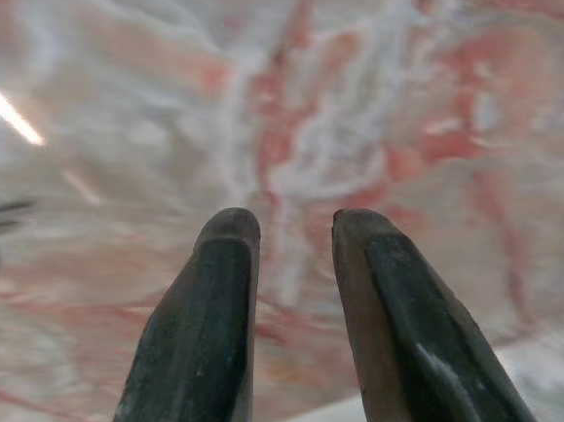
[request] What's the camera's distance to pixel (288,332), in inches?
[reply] 16.7 in
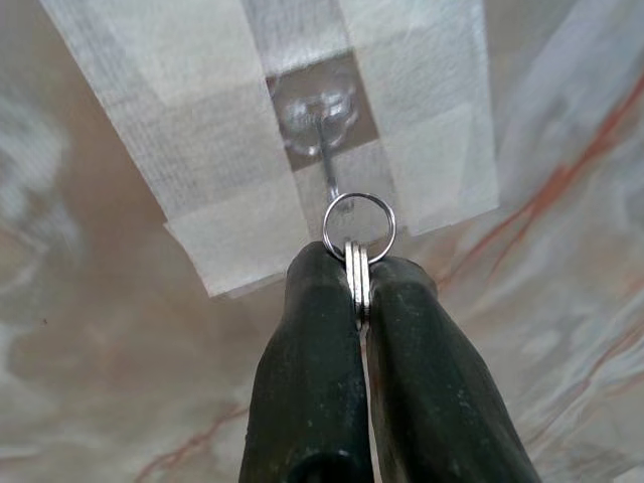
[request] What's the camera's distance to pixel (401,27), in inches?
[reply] 3.8 in
